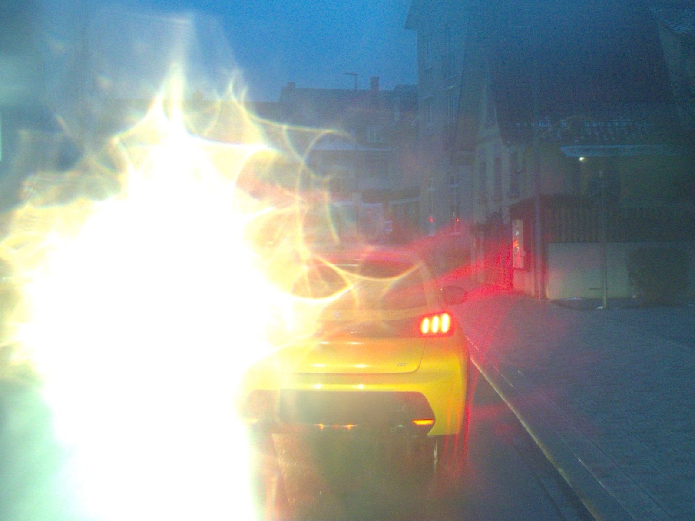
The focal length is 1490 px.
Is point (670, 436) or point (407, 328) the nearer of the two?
point (407, 328)

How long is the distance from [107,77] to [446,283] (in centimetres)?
2892

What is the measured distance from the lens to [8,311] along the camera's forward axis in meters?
24.8

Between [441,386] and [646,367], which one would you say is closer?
[441,386]

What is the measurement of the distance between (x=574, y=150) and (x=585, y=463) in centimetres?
3318

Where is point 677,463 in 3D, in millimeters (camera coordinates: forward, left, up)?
(9439, -2096, -1279)

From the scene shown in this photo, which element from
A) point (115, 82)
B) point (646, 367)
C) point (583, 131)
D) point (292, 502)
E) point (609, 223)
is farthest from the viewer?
point (583, 131)

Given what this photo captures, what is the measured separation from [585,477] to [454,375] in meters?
1.03

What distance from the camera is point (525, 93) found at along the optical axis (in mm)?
42791

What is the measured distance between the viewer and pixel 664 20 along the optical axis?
44956mm

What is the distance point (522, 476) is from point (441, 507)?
2.37 ft

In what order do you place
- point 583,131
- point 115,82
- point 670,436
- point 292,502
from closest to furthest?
point 292,502 < point 670,436 < point 115,82 < point 583,131

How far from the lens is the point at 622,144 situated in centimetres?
4150

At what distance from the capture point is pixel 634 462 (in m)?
9.44

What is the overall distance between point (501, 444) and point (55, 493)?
265cm

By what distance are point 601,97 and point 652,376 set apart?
29265mm

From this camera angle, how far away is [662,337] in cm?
1860

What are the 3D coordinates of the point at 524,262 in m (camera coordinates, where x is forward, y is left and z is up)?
(35.44, -4.22, -0.05)

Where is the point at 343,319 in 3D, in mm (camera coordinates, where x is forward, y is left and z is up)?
(8859, 22, -347)

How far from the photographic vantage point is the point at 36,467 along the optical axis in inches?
375

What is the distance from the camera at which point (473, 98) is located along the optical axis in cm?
4819

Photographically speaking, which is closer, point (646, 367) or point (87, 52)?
point (646, 367)

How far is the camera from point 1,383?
2470 cm
